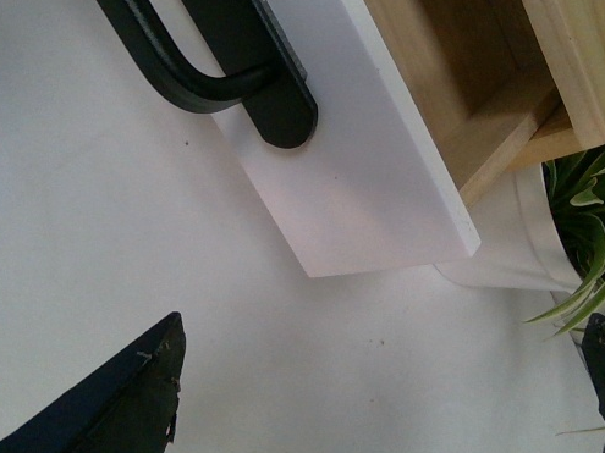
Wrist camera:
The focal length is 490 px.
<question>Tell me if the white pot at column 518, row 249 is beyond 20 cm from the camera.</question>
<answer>yes</answer>
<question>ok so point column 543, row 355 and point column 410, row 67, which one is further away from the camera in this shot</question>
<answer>point column 543, row 355</answer>
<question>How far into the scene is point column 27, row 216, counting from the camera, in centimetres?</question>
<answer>25.0 cm</answer>
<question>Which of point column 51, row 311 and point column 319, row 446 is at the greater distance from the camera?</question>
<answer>point column 319, row 446</answer>
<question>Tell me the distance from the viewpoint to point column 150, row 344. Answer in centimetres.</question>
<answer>9.2 cm</answer>
